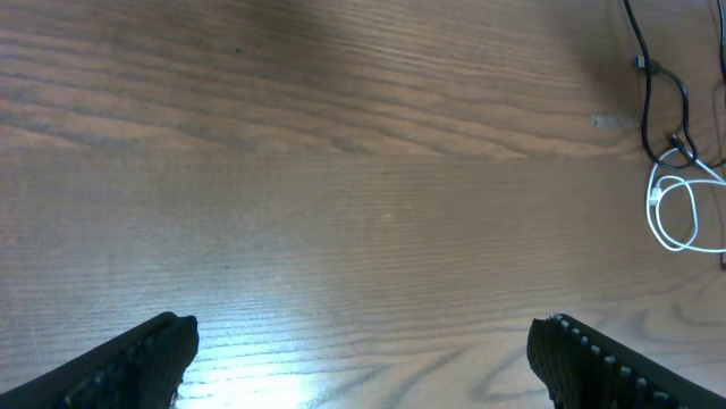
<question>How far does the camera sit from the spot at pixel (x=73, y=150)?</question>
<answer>About 23.3 centimeters from the camera.</answer>
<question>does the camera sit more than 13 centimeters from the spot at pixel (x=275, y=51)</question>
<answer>yes</answer>
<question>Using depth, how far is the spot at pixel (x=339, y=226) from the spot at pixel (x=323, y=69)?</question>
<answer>Just about 12.6 centimeters.</answer>
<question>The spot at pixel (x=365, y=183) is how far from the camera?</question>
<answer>It's about 30.7 centimeters away.</answer>
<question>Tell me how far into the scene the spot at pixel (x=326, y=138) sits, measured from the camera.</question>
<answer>I'd say 29.5 centimeters.</answer>
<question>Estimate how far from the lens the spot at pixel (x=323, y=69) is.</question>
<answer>Roughly 29.5 centimeters.</answer>
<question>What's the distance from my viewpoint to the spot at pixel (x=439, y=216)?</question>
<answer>33.4 centimeters.</answer>
